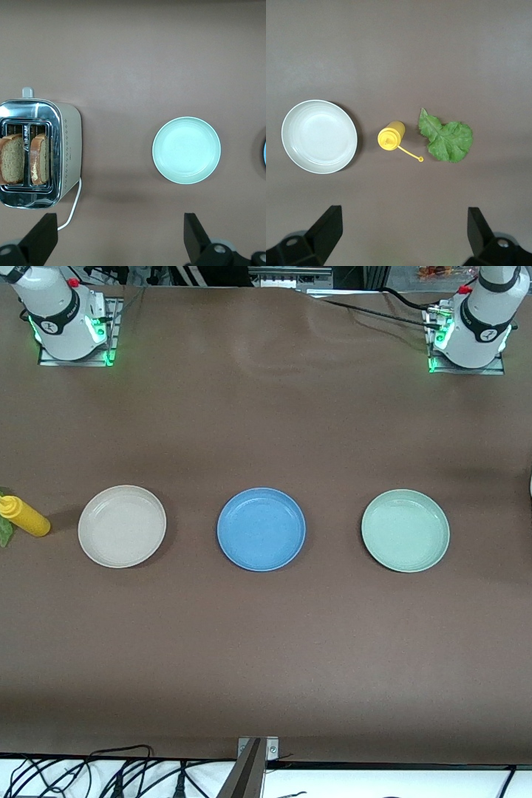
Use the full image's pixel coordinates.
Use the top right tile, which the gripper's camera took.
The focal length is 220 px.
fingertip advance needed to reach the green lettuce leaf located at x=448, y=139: 40.2cm.
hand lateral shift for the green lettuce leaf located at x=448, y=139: 8.7cm to the right.
